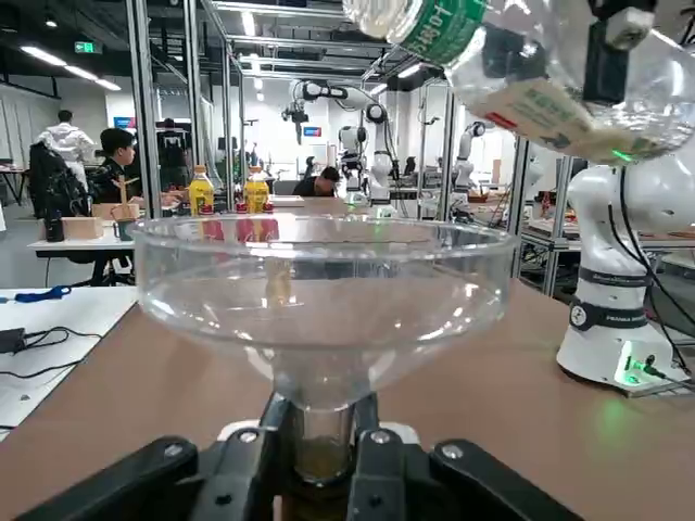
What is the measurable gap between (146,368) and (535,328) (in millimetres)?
873

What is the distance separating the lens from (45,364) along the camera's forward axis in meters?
0.808

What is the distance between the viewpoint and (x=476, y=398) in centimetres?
71.8

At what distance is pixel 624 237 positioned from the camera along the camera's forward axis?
69.1 cm

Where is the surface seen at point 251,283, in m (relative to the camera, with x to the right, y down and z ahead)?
(-0.022, 0.004, 0.097)

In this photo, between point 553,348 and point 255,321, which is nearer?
point 255,321

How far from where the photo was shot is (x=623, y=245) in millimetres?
697

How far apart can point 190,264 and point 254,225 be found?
0.113 m

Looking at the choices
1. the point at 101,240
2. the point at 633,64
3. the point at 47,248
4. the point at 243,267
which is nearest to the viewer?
the point at 243,267

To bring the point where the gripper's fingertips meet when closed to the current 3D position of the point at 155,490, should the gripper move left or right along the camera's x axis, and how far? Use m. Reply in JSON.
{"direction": "left", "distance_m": 0.036}

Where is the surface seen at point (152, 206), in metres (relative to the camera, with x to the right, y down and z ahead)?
(-0.604, -0.184, 1.287)

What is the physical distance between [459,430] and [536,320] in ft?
1.807

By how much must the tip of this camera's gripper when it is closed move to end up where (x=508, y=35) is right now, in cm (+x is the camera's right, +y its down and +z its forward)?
(11.6, -20.7, 12.6)

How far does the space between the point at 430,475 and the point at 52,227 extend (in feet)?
7.366

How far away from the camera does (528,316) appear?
1.105 m

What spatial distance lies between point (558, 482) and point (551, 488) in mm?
18

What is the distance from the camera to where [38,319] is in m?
1.025

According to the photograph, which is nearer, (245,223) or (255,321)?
(255,321)

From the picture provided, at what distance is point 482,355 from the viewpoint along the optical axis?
88.0 cm

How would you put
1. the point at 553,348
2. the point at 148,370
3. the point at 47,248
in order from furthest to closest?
the point at 47,248, the point at 553,348, the point at 148,370

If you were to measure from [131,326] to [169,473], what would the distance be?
3.360ft

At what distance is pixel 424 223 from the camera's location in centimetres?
19.6

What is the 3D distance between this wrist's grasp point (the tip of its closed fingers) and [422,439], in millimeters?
512

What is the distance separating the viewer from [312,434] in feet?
0.441

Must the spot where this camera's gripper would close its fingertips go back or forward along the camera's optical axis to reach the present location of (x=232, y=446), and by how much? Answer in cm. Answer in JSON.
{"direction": "back", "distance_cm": 5.2}

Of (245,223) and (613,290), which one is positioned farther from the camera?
(613,290)

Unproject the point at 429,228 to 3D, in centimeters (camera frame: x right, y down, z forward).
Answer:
(3.6, -1.7, 19.0)
